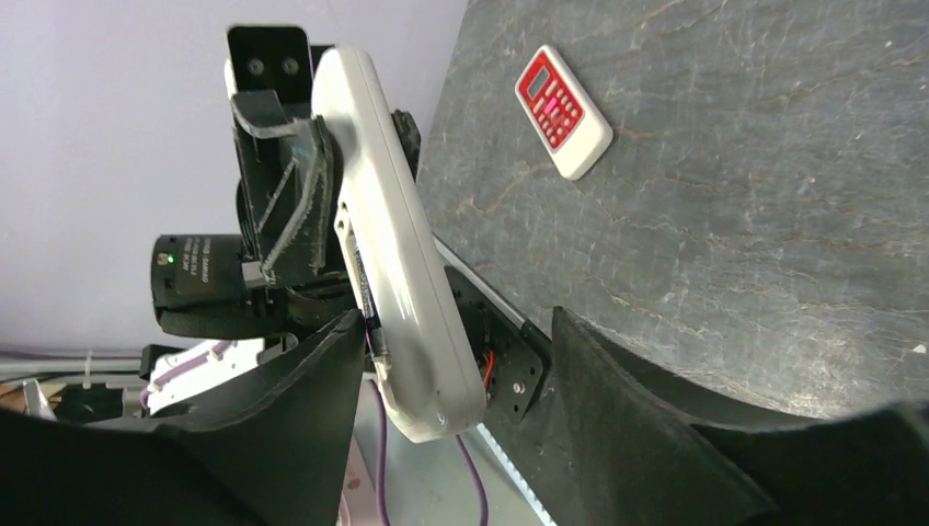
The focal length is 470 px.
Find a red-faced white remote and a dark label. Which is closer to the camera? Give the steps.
Red-faced white remote: at (575, 132), depth ≈ 38.6 cm
Dark label: at (195, 278), depth ≈ 28.1 cm
Depths: 28.1 < 38.6
Closer to the camera: dark label
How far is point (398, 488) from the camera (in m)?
0.61
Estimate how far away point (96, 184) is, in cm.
54.0
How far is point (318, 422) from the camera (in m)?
0.10
